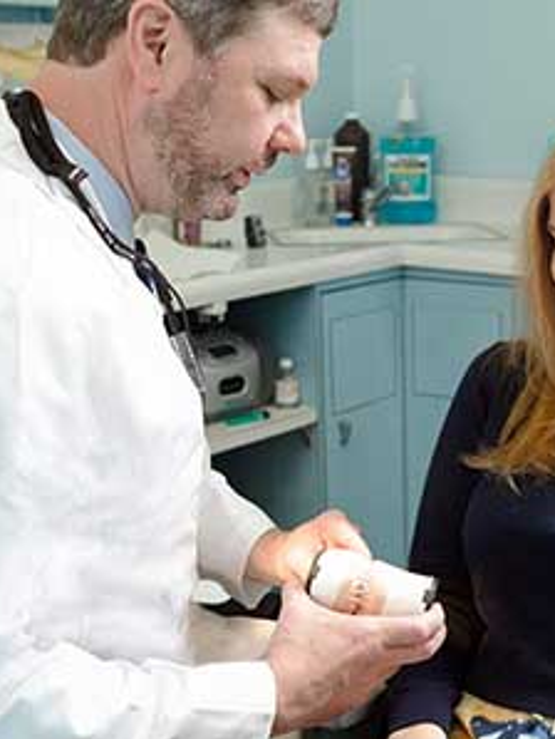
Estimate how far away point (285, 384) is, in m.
3.119
